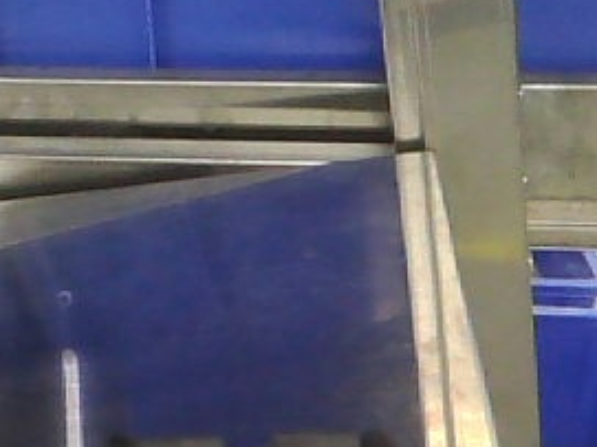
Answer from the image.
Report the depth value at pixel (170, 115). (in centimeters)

Around 59.0 cm

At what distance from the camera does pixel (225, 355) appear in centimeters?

Around 40.3 cm

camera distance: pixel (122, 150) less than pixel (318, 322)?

No

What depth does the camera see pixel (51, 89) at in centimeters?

Around 59.5 cm

